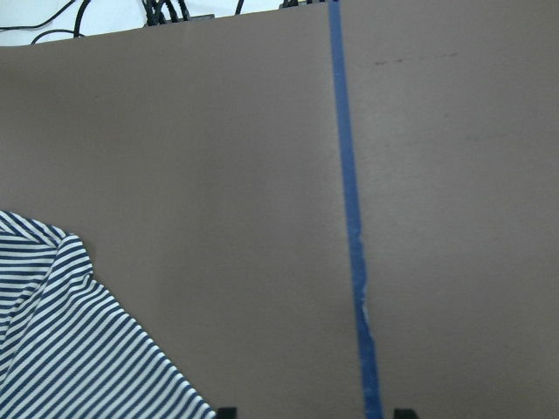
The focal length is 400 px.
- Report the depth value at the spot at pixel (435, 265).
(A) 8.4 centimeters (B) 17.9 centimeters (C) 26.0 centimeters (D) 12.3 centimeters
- C
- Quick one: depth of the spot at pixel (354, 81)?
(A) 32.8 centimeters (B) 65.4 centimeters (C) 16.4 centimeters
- A
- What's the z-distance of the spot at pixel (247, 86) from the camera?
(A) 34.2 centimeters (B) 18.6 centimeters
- A
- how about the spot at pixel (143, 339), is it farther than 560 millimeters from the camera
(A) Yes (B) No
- B
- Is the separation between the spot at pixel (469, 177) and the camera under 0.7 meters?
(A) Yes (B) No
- A
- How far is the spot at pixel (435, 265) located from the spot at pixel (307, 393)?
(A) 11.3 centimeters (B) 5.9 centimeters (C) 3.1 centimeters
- A
